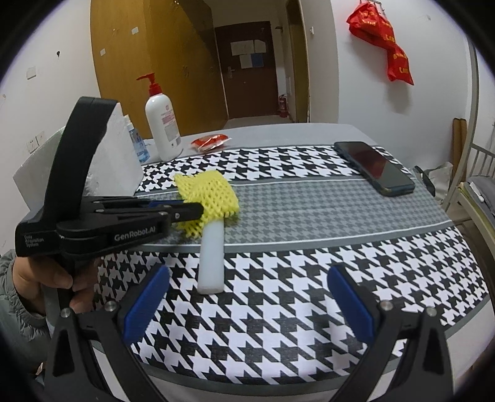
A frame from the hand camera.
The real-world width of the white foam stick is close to 2.3 centimetres.
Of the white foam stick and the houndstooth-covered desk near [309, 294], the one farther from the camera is the white foam stick.
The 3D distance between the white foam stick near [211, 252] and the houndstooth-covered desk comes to 9.2 centimetres.
